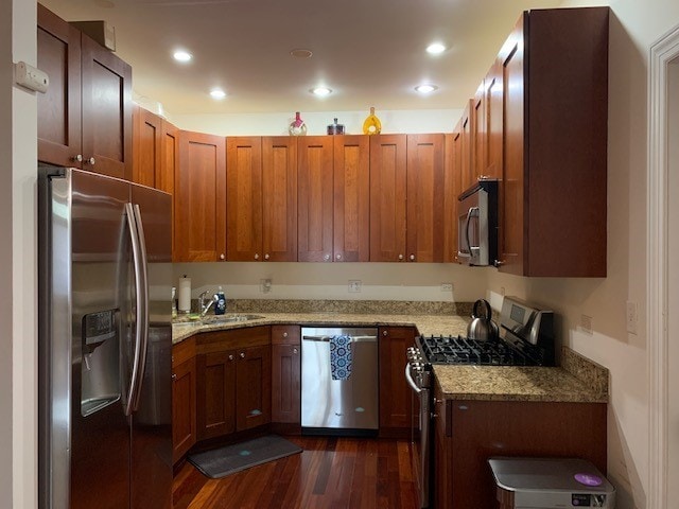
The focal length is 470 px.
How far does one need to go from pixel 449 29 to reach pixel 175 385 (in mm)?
2606

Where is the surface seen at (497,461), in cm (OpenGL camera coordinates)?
(57, -75, -169)

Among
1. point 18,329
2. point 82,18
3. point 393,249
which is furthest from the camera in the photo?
point 393,249

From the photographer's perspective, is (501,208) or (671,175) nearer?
(671,175)

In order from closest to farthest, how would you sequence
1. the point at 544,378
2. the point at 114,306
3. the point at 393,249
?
the point at 114,306 < the point at 544,378 < the point at 393,249

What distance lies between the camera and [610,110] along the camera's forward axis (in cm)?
176

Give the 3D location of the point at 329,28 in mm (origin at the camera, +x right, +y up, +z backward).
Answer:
(-55, 1228, -2525)

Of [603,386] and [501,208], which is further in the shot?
[501,208]

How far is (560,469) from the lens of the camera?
1640 mm

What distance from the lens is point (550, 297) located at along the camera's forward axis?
2.40 meters

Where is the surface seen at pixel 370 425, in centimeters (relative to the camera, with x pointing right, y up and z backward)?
(24, -129, -352)

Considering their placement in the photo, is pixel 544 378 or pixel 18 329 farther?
pixel 544 378

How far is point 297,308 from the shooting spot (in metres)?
4.08

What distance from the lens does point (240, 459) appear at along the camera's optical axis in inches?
123

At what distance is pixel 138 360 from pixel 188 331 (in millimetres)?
1291

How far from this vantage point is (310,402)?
3.54 metres

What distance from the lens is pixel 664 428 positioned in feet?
4.75

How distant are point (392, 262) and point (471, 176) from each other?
1.21 meters

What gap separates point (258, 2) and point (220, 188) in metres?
1.78

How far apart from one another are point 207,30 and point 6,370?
6.47 ft

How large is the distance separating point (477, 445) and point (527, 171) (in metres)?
1.07

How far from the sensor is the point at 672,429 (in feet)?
4.72

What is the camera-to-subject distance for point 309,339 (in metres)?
3.54
